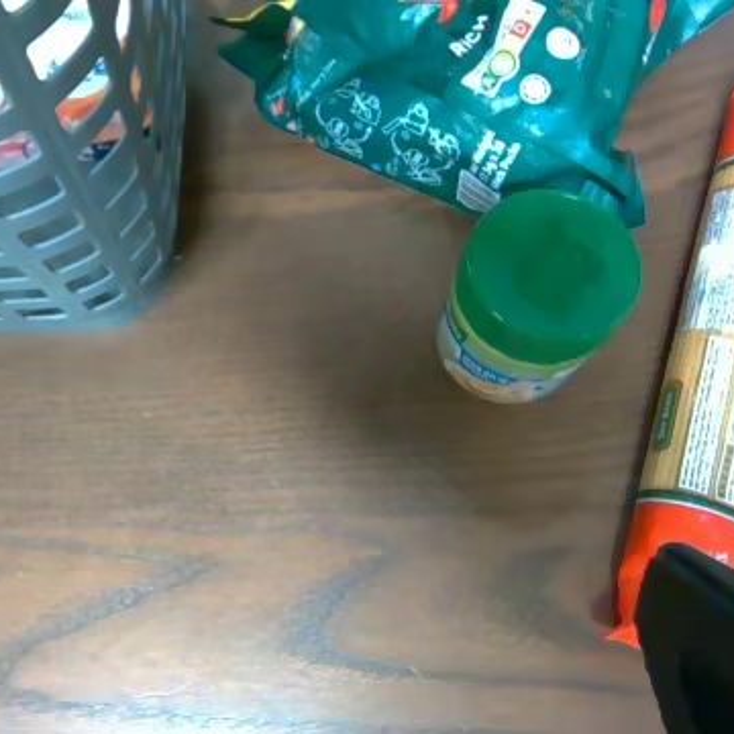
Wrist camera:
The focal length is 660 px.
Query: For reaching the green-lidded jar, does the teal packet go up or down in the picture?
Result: Down
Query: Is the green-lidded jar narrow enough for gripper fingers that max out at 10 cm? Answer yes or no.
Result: Yes
